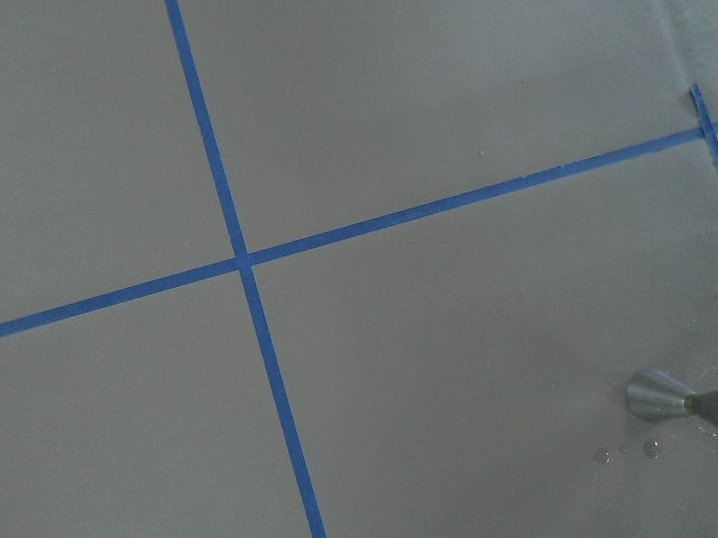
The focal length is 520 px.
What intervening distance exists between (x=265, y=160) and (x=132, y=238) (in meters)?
0.12

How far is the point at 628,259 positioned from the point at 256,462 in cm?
33.4

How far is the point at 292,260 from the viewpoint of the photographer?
0.41 metres

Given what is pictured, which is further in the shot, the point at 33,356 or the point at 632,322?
the point at 632,322

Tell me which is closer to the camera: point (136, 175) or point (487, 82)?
point (136, 175)

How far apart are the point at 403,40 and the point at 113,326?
0.32m

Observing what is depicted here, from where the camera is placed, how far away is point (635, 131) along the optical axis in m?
0.43

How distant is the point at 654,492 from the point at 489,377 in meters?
0.16

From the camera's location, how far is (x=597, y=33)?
0.44 metres

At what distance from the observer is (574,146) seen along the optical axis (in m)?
0.43

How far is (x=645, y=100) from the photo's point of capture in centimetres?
43.7

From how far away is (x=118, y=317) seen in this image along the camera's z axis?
393 mm

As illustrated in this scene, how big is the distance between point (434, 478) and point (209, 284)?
0.744ft

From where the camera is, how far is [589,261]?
419 millimetres

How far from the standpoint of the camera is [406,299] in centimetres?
40.7

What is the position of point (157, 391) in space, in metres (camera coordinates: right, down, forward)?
(-0.151, 0.090, 0.389)

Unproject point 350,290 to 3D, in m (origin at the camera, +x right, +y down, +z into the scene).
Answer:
(-0.007, 0.015, 0.406)

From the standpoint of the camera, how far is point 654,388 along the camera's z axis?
412mm

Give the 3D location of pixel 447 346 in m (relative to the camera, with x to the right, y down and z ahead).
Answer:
(0.068, 0.059, 0.406)

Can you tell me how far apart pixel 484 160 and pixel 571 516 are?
0.29m
